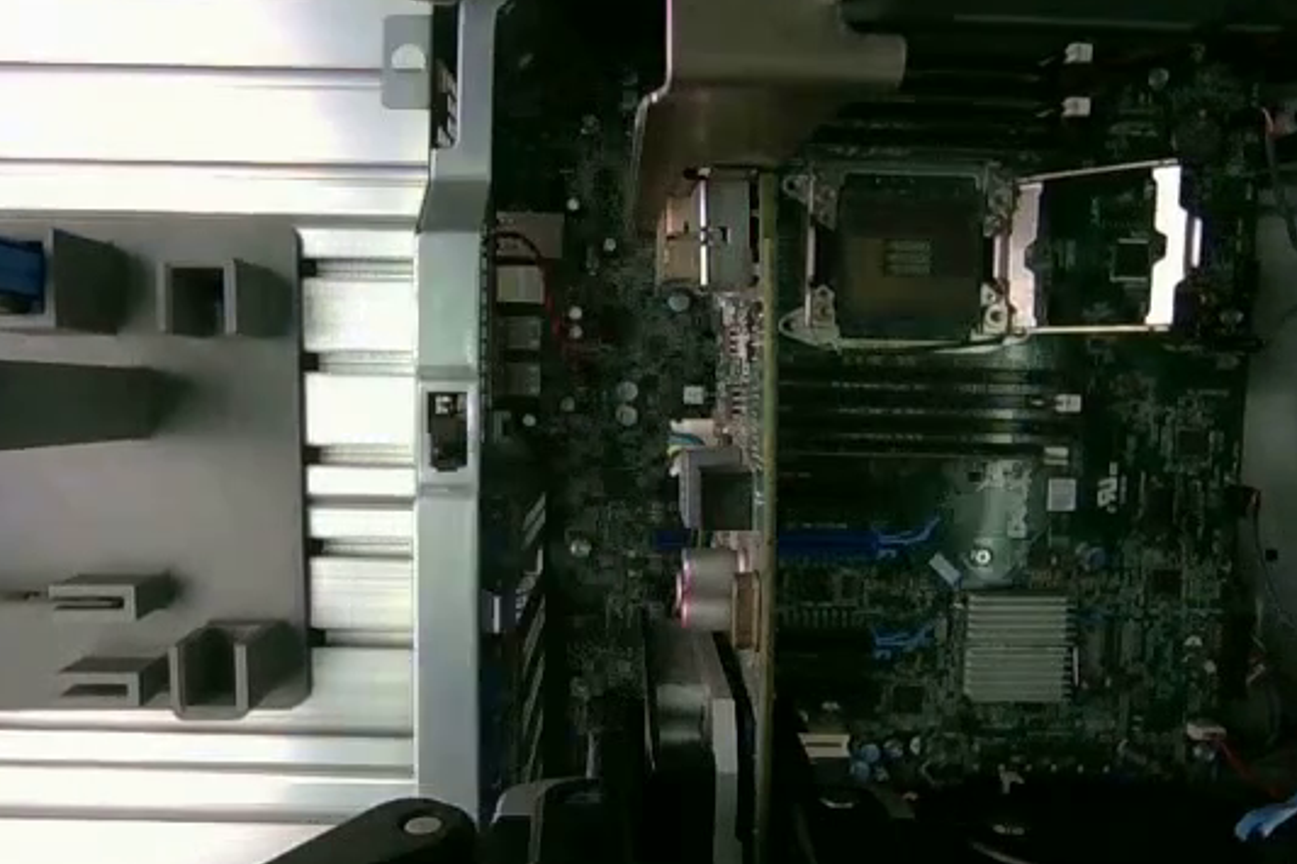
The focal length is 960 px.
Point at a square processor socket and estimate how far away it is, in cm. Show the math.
Location: (911, 251)
Edge pixels: (908, 178), (908, 337)
Size in the image = 337 − 178 = 159 px
True size ≈ 6.3 cm
Depth = focal length × true size / size in the image = 960 × 6.3 / 159 = 38.0 cm
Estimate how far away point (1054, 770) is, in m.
0.401
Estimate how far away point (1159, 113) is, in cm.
38.4
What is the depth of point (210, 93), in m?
0.400
